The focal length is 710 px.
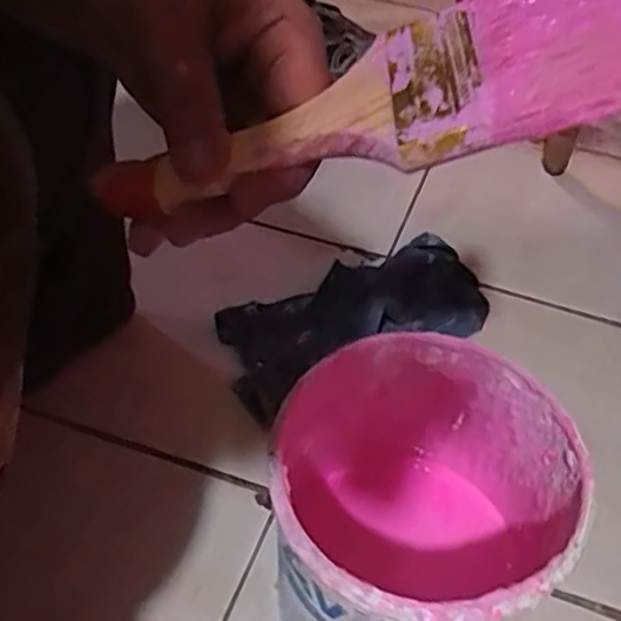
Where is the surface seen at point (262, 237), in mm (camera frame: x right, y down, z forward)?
(-51, -78, 764)

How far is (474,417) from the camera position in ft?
1.599

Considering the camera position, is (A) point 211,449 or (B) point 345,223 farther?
(B) point 345,223

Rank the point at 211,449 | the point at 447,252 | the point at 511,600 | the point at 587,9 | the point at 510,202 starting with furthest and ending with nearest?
1. the point at 510,202
2. the point at 447,252
3. the point at 211,449
4. the point at 511,600
5. the point at 587,9

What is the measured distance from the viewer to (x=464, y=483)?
1.749 ft

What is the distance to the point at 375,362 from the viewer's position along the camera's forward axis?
1.496 ft

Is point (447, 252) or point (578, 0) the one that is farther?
point (447, 252)

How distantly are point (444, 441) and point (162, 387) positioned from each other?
257 millimetres

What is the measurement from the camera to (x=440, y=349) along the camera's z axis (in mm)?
450

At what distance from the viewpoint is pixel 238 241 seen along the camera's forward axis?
2.511ft

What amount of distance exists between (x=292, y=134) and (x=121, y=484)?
1.454ft

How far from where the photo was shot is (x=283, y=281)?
0.755 m

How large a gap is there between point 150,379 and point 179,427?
56 millimetres

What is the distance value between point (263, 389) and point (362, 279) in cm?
15.6

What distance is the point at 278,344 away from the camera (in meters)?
0.645

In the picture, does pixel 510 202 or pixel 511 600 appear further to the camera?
pixel 510 202

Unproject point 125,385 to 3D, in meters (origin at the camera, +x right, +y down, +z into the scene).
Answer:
(-0.163, 0.066, 0.637)

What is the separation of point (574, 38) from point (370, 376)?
0.299 m

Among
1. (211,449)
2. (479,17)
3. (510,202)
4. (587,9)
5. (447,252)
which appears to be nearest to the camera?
(587,9)

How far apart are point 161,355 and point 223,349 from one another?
56 millimetres

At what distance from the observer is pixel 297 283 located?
0.754 metres

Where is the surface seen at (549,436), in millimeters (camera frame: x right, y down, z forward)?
(148, 77, 429)

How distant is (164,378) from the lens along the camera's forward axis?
64.3 cm
